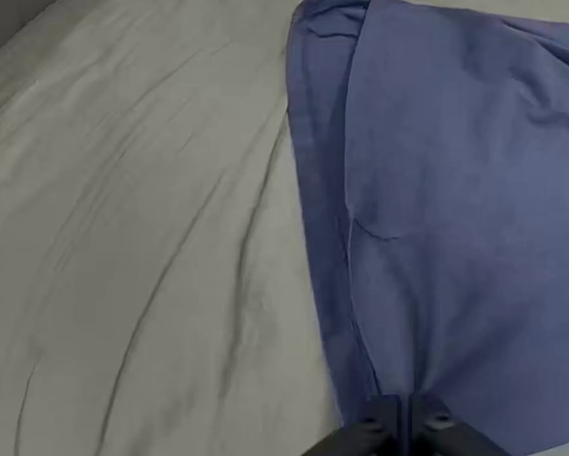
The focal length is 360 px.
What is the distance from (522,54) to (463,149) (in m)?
0.158

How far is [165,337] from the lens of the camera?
16.6 centimetres

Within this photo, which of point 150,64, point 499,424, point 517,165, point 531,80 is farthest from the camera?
point 150,64

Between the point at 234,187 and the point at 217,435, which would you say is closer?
the point at 217,435

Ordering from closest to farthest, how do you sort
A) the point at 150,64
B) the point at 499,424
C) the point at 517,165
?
the point at 499,424 < the point at 517,165 < the point at 150,64

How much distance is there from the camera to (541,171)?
0.660 ft

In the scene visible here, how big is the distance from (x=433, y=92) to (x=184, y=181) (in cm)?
19.3

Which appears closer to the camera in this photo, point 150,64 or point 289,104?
point 289,104

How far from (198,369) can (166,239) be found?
2.93 inches

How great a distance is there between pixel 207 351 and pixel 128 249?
77 mm

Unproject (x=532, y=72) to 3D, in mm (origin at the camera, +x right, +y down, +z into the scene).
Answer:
(210, -148, 252)

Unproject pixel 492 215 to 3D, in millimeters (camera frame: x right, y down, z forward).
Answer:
(119, -9, 185)

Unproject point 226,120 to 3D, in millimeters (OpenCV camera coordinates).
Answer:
(-43, -75, 253)

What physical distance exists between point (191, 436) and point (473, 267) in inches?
6.25

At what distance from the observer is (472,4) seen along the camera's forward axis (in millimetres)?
407

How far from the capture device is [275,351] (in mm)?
157

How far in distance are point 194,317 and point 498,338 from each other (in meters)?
0.147

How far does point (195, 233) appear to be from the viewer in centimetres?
19.9

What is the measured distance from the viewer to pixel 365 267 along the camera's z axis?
17.6cm

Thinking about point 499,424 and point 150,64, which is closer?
point 499,424

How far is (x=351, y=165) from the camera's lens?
0.216 m

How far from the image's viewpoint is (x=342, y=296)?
0.170 metres

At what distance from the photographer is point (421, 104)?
24.5cm
